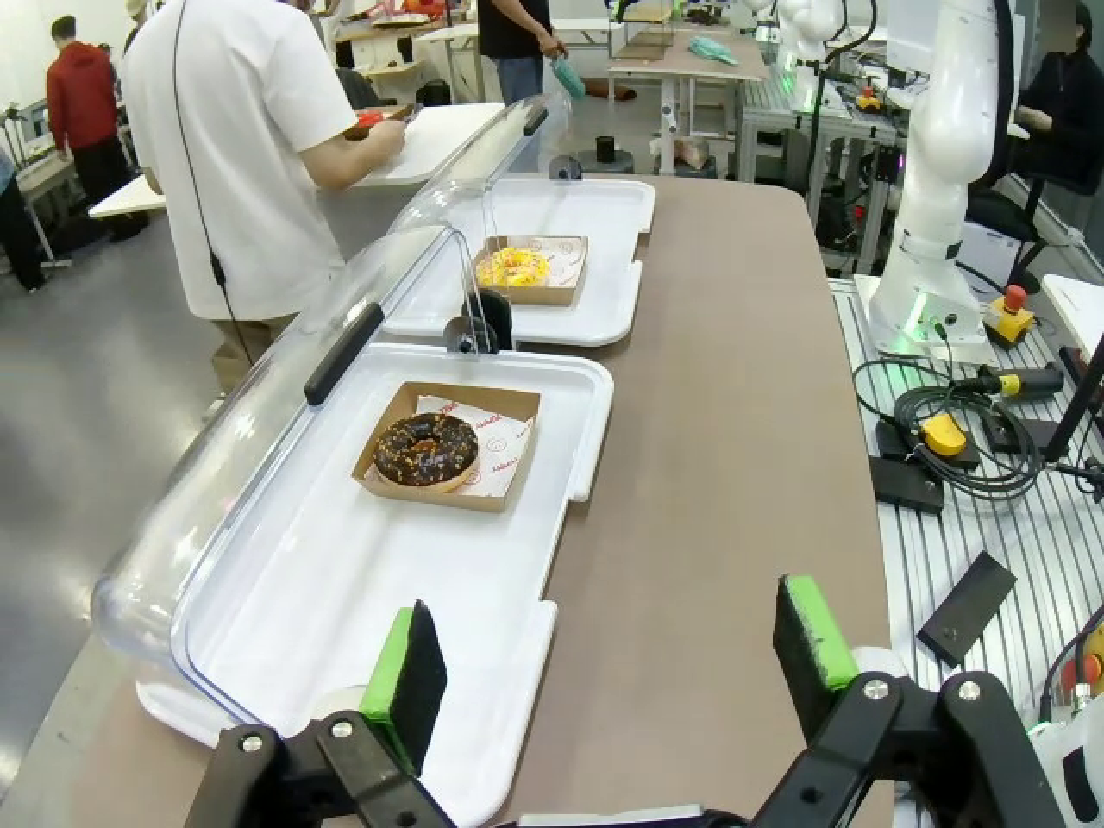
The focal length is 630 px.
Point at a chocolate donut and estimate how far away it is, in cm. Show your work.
Position in the image: (425, 451)
Endpoints: (373, 450), (476, 450)
Size in the image = 476 − 373 = 103 px
True size ≈ 9.1 cm
Depth = focal length × true size / size in the image = 630 × 9.1 / 103 = 55.7 cm
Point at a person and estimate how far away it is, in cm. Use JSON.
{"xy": [244, 138], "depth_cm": 80.2}
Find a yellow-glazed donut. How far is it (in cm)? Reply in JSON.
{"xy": [513, 264], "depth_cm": 76.6}
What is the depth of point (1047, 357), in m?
0.84
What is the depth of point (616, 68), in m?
2.08
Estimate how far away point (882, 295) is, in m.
0.92
